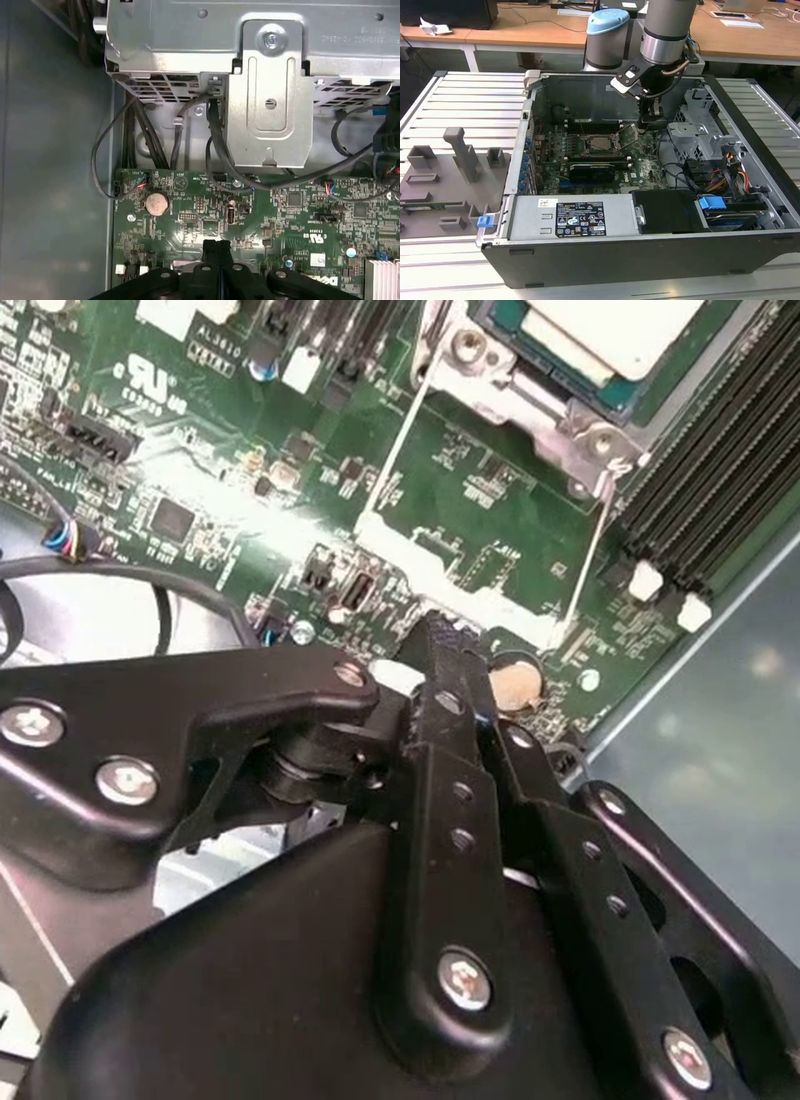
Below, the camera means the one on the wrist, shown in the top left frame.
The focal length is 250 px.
The vector from point x=35, y=103 to the motherboard at x=287, y=216 has a length of 20.5 cm.
From the lens, the motherboard at x=287, y=216 is about 21.9 cm away.
Point x=263, y=96 lies at roughly 14.0 cm from the camera.
When the drive cage at x=268, y=93 and point x=284, y=184 are compared by distance to the camera, the closer is the drive cage at x=268, y=93.
Comparing point x=142, y=61 and point x=35, y=103, the more distant object is point x=142, y=61.
The picture puts point x=152, y=67 at a depth of 14.5 cm.
The depth at point x=209, y=243 is 14.6 cm.
